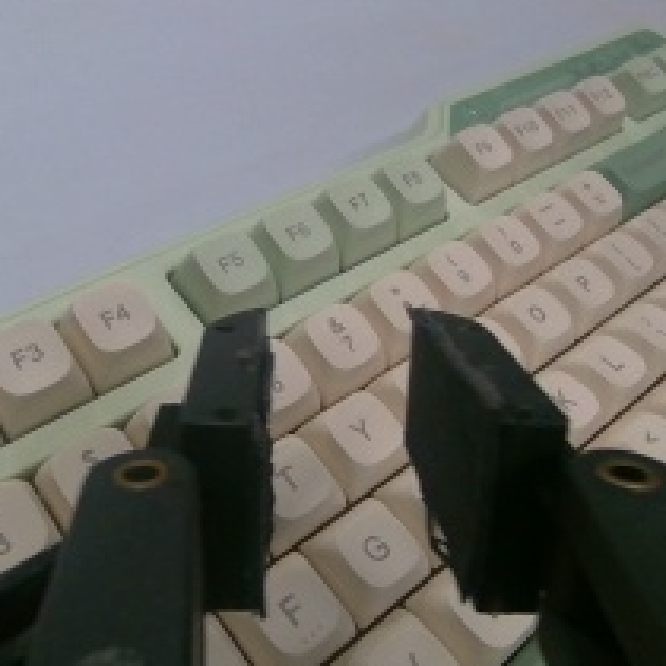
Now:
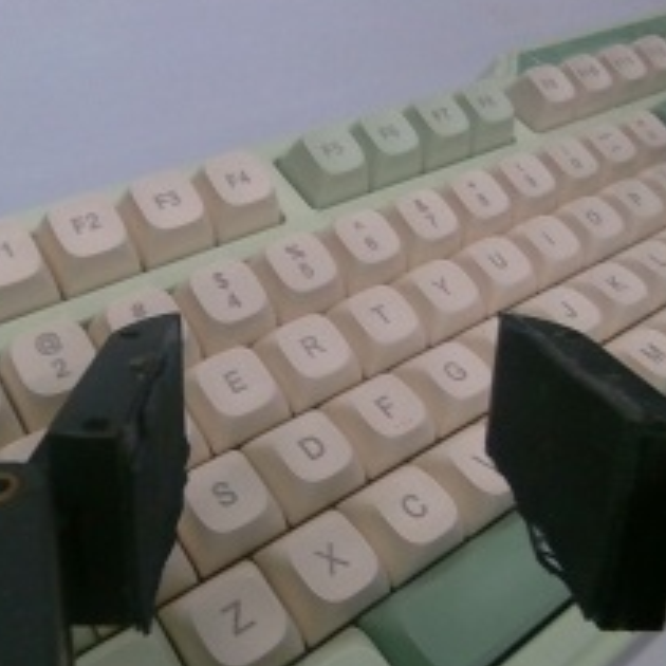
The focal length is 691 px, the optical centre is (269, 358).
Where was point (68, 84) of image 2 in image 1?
out of view
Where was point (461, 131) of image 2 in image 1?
[383, 220]
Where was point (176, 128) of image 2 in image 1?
[73, 210]
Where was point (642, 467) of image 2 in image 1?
on the gripper
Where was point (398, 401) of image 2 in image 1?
[306, 600]
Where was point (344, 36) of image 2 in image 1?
[265, 79]
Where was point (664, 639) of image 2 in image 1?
out of view
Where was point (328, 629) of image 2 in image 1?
out of view
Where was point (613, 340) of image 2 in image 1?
hidden
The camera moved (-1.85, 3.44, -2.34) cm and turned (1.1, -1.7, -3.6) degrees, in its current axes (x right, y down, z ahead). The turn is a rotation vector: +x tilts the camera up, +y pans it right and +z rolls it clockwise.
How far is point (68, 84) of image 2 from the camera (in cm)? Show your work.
Same point in image 1: out of view, so can't triangulate
Depth by eye ≈ 24.2 cm
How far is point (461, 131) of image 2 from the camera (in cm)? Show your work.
Same point in image 1: (383, 220)
Lens distortion: small
With the camera's turn undone = (383, 220) rotated by (-1.1, 1.7, 3.6) degrees = (412, 241)
Shift in y = 241 − 131 = 110 px
Pixels from centre = 241 − 358 = -117 px
Depth = (focal length × move down − pixels from centre × move ahead) ÷ shift = (691 × 3.44 − (-117) × (-2.34)) ÷ 110 = (2377.04 − 273.78) ÷ 110 = 2103.26 ÷ 110 = 19.1 cm
